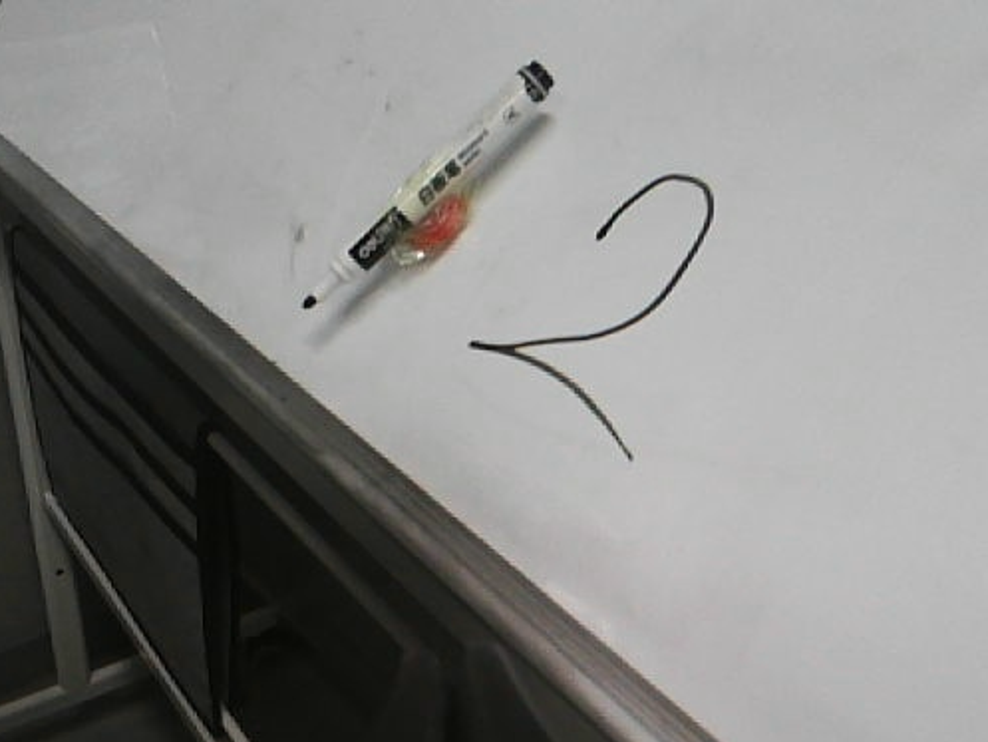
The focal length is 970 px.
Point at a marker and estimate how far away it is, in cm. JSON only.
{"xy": [448, 170], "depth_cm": 39.2}
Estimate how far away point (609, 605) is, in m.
0.306
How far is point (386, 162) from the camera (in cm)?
45.1
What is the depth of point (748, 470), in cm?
29.7
